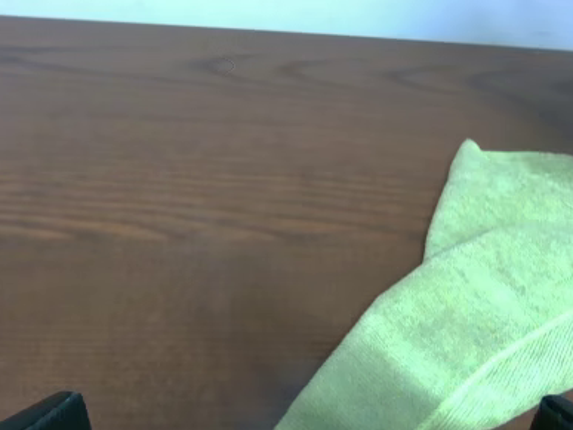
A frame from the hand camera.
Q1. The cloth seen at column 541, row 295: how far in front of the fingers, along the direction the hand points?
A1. 19.5 cm

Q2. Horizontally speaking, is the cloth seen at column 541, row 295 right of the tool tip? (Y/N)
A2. Y

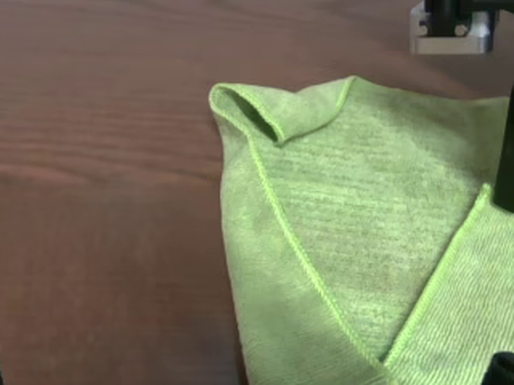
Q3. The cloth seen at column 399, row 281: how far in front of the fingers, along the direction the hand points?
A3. 16.4 cm

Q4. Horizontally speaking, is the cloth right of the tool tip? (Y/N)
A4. Y

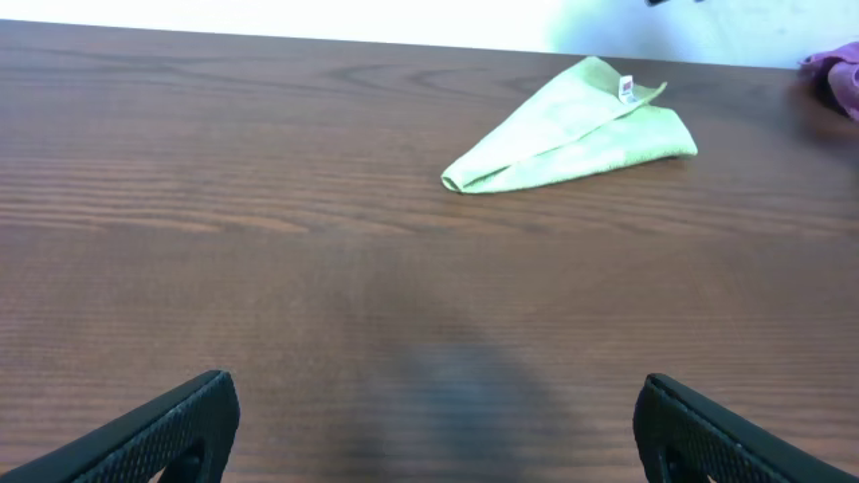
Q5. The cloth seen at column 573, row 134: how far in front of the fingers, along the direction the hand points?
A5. 34.7 cm

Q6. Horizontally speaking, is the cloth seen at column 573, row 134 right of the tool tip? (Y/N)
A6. Y

